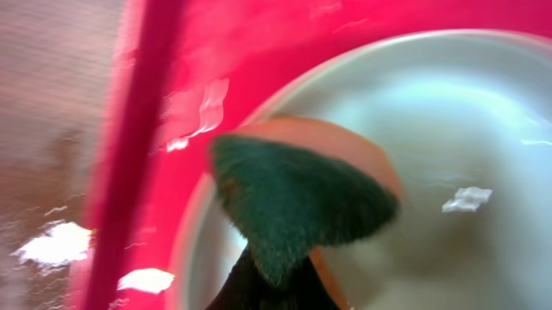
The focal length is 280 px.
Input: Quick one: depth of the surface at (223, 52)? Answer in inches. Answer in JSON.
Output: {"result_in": 4.4}
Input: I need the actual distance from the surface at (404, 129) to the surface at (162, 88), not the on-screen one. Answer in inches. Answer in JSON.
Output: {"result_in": 3.7}
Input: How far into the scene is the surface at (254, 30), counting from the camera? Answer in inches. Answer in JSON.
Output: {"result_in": 4.3}
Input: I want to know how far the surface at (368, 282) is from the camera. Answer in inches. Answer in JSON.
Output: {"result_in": 4.5}
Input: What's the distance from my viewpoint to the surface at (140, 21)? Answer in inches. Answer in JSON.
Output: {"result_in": 3.8}
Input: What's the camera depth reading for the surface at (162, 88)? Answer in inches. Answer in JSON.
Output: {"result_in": 4.3}
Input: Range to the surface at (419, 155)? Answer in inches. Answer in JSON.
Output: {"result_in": 4.2}
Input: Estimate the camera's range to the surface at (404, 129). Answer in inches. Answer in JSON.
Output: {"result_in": 4.2}
